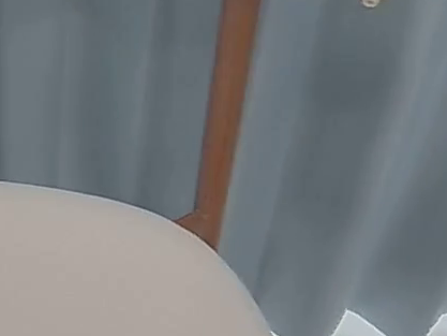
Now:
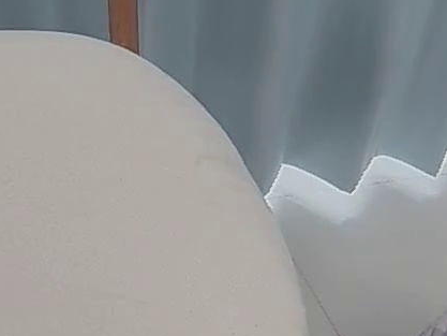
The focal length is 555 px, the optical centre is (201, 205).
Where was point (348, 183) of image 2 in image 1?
out of view
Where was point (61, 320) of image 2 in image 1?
out of view
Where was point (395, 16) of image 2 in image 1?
out of view
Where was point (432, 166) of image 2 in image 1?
out of view
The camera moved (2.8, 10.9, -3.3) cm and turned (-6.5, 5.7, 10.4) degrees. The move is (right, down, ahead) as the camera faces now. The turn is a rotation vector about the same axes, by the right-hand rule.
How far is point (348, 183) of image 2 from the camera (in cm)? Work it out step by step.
Same point in image 1: out of view, so can't triangulate
Depth by eye ≈ 98.6 cm
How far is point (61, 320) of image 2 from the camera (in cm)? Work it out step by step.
Same point in image 1: out of view, so can't triangulate
Depth by eye ≈ 20.0 cm
